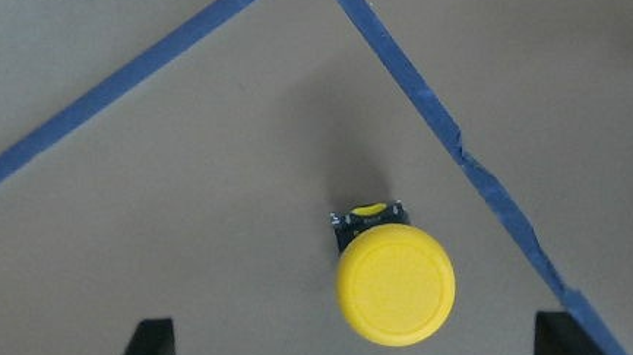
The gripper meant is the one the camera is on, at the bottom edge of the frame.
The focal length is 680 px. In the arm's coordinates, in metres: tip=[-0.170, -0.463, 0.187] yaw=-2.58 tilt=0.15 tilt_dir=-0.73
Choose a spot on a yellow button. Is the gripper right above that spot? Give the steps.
Yellow button: at (396, 281)
Where the gripper would land: (344, 254)
Gap right in the image ~ 0.020 m
Gap up in the image ~ -0.010 m
Image right, in the arm's axes = (cos(yaw), sin(yaw)) = (cos(-2.58), sin(-2.58)) = (-0.846, -0.533)
Image up, in the arm's axes = (-sin(yaw), cos(yaw)) = (0.533, -0.846)
Move = gap right * image right + gap up * image up = 0.020 * (-0.846, -0.533) + (-0.010) * (0.533, -0.846) = (-0.022, -0.002) m
Target = tip + move = (-0.170, -0.463) + (-0.022, -0.002) = (-0.192, -0.465) m
Length of the move = sqrt((-0.022)**2 + (-0.002)**2) = 0.022 m
Lined up (within 0.02 m)? 0.022 >= 0.02, so no
